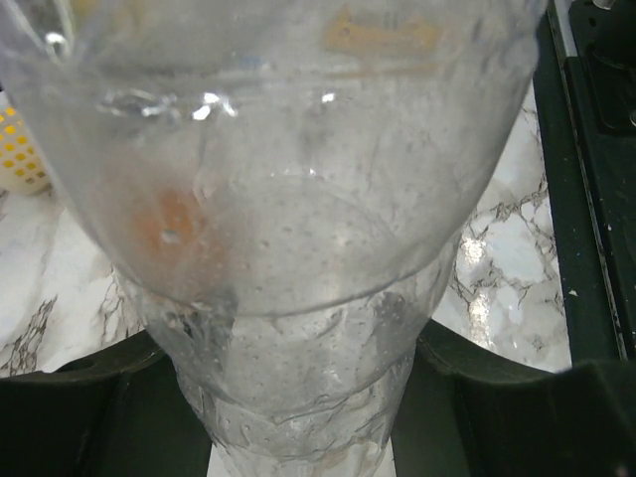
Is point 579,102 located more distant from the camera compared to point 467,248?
Yep
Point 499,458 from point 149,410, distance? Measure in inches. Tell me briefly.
Roughly 2.4 in in a straight line.
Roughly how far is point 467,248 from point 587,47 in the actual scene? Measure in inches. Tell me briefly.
approx 10.6 in
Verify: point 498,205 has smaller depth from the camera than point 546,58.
Yep
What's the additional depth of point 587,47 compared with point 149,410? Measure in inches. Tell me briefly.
Around 12.1 in deeper.
